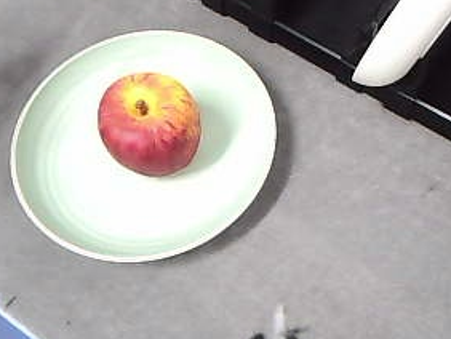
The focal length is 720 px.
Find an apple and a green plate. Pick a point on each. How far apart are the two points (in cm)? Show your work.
Apple: pixel (147, 115), depth ~ 50.0 cm
Green plate: pixel (98, 208), depth ~ 53.8 cm
Offset in the image plane ~ 7.8 cm
Depth offset = 53.8 - 50.0 = 3.8 cm
Straight-line distance = sqrt(offset in the image plane**2 + depth offset**2) = sqrt(7.8**2 + 3.8**2) = 8.7 cm
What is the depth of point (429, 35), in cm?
44.0
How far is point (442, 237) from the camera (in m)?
0.513
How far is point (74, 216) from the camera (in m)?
0.532
